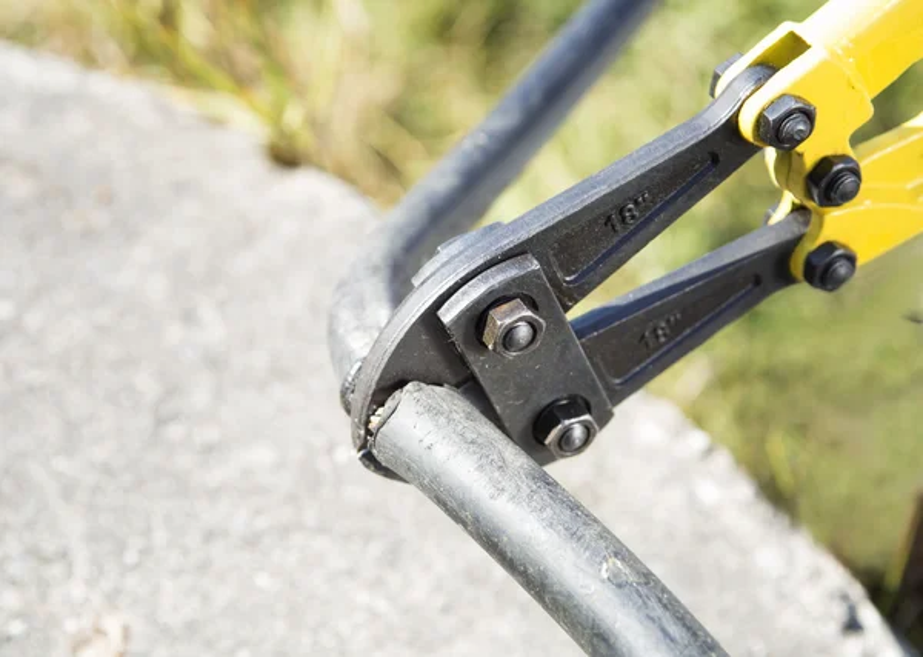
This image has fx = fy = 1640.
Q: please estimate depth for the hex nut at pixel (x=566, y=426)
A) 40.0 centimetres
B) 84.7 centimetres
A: A
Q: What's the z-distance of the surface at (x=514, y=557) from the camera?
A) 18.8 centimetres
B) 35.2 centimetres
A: B
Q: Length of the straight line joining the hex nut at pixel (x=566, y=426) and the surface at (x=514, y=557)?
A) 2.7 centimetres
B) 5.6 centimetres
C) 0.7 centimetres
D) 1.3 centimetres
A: B
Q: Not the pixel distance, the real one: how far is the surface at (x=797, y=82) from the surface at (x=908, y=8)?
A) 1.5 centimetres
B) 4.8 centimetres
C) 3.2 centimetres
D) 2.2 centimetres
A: C
